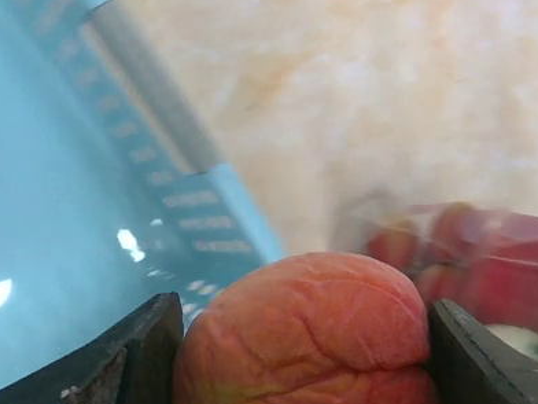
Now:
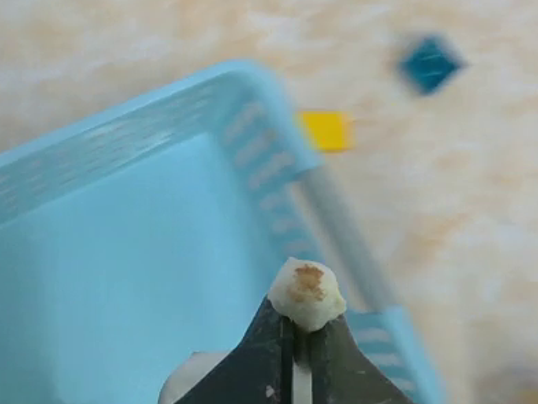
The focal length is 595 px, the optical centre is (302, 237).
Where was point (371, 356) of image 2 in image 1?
[199, 220]
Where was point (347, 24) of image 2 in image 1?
out of view
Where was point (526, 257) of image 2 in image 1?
[372, 96]
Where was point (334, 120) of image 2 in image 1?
out of view
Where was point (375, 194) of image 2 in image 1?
[201, 34]
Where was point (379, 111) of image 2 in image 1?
out of view
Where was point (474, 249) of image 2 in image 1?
[317, 91]
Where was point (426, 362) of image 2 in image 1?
[262, 220]
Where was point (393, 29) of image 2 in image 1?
out of view
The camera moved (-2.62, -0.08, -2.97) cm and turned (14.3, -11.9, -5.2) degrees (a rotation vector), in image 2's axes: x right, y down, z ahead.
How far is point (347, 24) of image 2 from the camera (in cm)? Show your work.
Same point in image 1: out of view, so can't triangulate
Depth by eye ~ 41.1 cm
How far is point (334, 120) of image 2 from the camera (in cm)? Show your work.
Same point in image 1: out of view, so can't triangulate
Depth by eye ~ 38.2 cm
